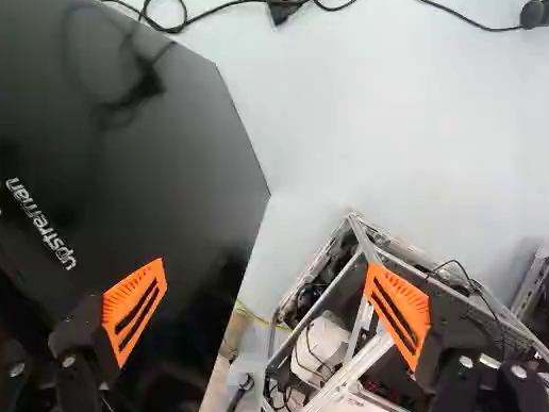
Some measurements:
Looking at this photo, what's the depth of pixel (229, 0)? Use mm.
751 mm
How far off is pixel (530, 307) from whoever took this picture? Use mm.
889 mm
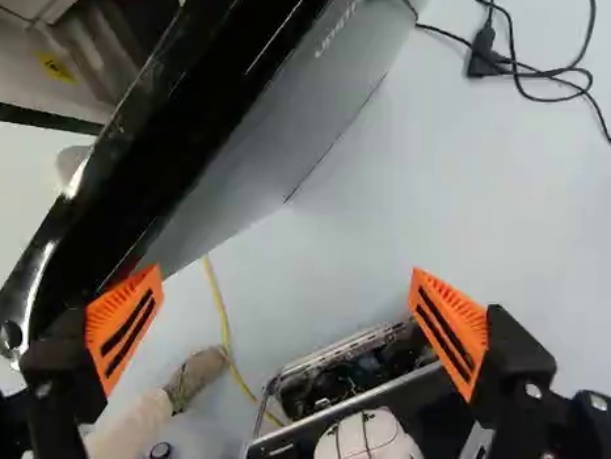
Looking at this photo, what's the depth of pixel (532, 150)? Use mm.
865 mm
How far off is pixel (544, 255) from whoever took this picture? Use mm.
905 mm
